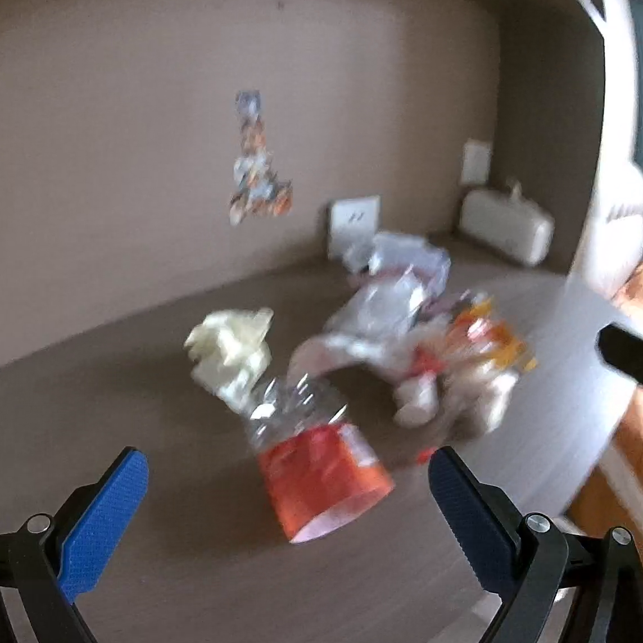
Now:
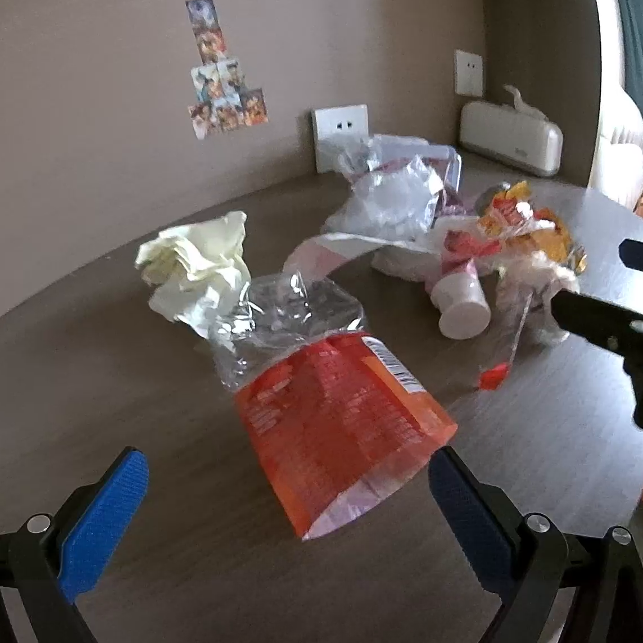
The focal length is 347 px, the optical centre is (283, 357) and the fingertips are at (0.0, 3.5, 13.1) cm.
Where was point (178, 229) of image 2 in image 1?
[219, 316]
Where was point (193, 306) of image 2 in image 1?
[228, 384]
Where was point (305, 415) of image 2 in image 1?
[300, 471]
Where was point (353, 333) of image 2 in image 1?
[334, 424]
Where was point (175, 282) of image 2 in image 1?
[214, 362]
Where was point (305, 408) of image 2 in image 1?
[300, 467]
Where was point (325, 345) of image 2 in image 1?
[316, 432]
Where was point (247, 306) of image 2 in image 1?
[271, 398]
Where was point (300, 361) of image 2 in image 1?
[300, 439]
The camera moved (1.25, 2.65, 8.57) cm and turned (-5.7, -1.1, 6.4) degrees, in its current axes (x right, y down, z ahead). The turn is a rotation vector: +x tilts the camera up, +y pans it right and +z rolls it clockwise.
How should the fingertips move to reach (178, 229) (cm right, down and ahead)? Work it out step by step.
Match in image 1: (219, 316)
Lens distortion: too large to triangulate
Depth by eye ≈ 21.3 cm
Right of the camera ≈ -7.0 cm
Down from the camera ≈ -8.6 cm
Offset = (right, down, depth) - fingertips = (-7.0, -8.6, 21.3) - (0.0, 3.5, 13.1) = (-7.0, -12.1, 8.2) cm
If I closed now, would that point be between the fingertips? no
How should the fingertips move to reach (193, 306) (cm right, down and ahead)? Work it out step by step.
Match in image 1: (228, 384)
Lens distortion: small
With the camera's turn undone = (228, 384) rotated by (5.7, 1.1, -6.4) degrees = (236, 355)
Disparity in y = 355 - 306 = 49 px
Pixels from centre = 355 - 357 = -2 px
Depth = (focal length · move down - pixels from centre · move ahead) / disparity = (347 · 2.65 - (-2) · 8.57) / 49 = (919.55 - (-17.14)) / 49 = 936.69 / 49 = 19.1 cm
Right of the camera ≈ -5.1 cm
Down from the camera ≈ -2.9 cm
Offset = (right, down, depth) - fingertips = (-5.1, -2.9, 19.1) - (0.0, 3.5, 13.1) = (-5.1, -6.4, 6.0) cm
If I closed now, would that point be between the fingertips? no
